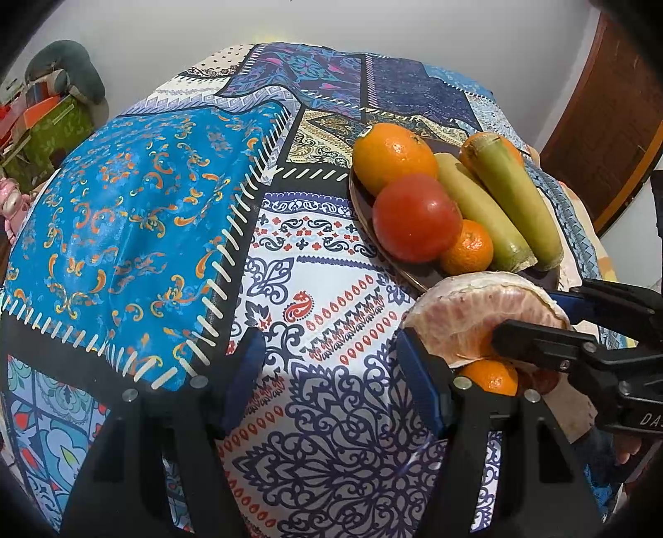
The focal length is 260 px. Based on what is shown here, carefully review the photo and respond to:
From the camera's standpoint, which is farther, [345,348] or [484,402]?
[345,348]

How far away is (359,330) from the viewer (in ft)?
0.41

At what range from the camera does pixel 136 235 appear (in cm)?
12.0

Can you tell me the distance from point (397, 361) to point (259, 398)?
6.9 cm

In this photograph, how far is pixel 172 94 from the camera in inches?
9.06

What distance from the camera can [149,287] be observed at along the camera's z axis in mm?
111

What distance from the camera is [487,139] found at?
0.14 meters

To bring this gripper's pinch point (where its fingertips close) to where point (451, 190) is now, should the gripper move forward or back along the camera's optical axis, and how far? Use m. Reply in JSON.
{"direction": "forward", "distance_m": 0.035}

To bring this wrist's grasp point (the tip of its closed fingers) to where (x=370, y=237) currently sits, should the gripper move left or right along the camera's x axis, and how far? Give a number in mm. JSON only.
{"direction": "right", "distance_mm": 22}

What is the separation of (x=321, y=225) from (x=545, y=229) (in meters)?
0.16

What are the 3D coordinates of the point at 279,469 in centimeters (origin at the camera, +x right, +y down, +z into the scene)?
(-2.3, 8.7, 8.2)

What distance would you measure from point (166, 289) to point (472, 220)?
0.638ft

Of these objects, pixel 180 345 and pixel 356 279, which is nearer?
pixel 180 345

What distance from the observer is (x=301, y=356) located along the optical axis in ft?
0.38

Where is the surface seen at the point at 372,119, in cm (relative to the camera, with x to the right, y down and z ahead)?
(5.0, -18.4, 27.8)

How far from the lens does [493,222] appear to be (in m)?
0.15

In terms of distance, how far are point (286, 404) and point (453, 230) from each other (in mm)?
116

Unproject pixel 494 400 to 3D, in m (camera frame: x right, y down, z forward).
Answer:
(0.053, 0.043, 0.062)

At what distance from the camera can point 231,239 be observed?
136mm

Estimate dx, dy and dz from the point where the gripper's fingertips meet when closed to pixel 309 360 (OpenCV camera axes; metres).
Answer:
(-0.011, 0.010, -0.015)

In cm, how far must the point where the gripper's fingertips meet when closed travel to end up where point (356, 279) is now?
3.2

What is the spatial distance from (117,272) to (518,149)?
568 millimetres

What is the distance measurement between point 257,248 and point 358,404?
3.97 inches

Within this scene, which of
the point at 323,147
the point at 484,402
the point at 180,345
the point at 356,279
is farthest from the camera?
the point at 323,147

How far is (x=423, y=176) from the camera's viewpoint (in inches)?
4.74

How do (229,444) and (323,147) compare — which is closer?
(229,444)

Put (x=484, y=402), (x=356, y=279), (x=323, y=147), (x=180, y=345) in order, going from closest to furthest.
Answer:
(x=484, y=402) → (x=180, y=345) → (x=356, y=279) → (x=323, y=147)
